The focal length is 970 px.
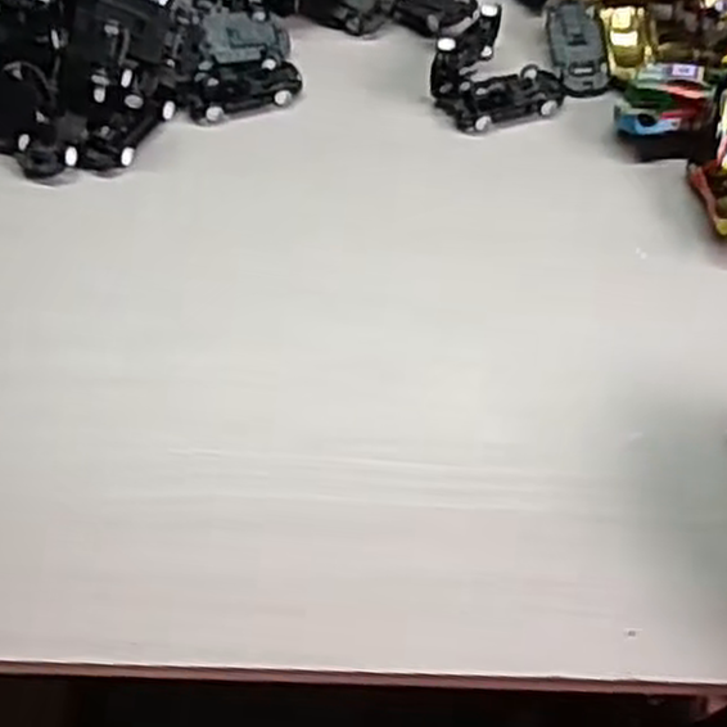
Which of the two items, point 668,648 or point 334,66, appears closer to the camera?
point 668,648

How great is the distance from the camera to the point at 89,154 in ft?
1.705

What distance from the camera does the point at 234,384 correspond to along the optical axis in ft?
1.609

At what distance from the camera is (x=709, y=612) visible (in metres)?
0.410

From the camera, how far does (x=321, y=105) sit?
0.546 metres

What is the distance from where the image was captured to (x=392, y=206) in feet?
1.724

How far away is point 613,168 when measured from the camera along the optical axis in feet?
1.692

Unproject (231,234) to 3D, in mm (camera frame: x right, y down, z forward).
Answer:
(-68, -67, 518)

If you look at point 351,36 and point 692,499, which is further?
point 351,36

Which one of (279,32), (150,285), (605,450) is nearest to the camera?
(605,450)

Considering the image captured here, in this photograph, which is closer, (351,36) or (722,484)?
(722,484)

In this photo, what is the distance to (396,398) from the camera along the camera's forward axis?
488 millimetres

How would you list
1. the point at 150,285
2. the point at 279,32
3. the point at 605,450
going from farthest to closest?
the point at 279,32 > the point at 150,285 > the point at 605,450

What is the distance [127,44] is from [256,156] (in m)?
0.085

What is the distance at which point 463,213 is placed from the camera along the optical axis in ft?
1.709

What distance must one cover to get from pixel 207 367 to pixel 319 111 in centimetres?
15.9

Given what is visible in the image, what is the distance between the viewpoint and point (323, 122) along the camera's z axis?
21.32 inches

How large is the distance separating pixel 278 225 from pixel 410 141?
8.7cm

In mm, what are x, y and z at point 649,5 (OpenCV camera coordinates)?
(165, -204, 569)

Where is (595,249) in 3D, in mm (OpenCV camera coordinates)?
(120, -58, 499)

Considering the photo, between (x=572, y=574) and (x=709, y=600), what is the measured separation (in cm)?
6.2

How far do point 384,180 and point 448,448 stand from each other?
0.153 meters

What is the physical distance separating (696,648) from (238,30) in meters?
0.405
